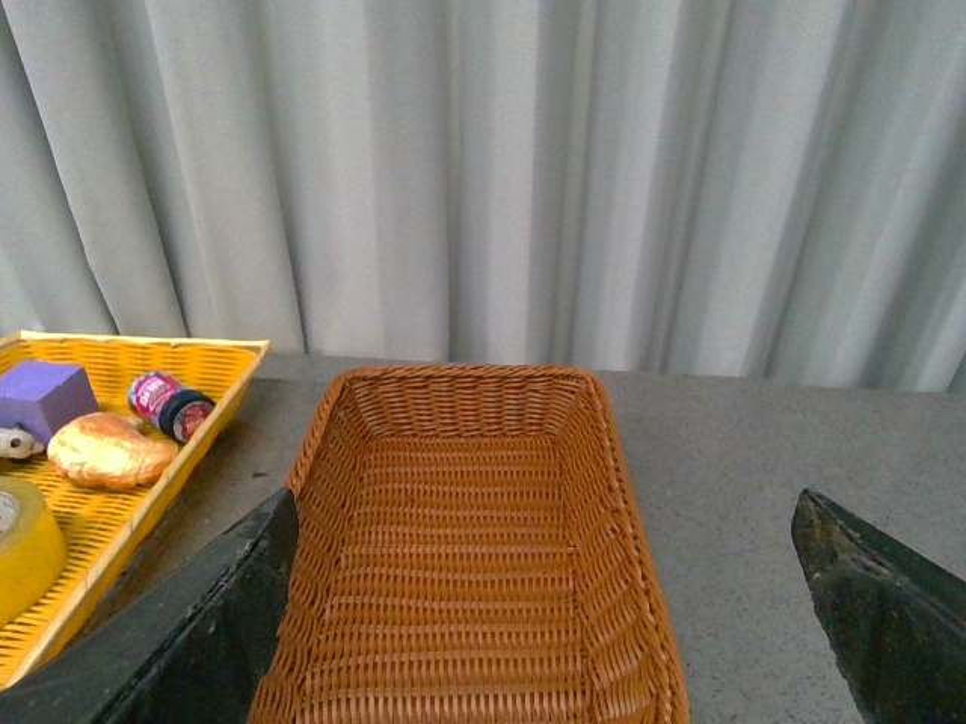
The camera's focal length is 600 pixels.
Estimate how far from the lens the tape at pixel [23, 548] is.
Around 15.6 inches.

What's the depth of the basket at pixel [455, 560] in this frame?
Approximately 17.0 inches.

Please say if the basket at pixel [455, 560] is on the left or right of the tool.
Left, I think.

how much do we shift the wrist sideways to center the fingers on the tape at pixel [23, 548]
12.4 inches left, roughly.

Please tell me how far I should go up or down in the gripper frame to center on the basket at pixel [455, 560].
10.5 inches down in the tool frame.

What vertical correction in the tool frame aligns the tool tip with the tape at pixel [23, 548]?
It's 9.1 inches down.

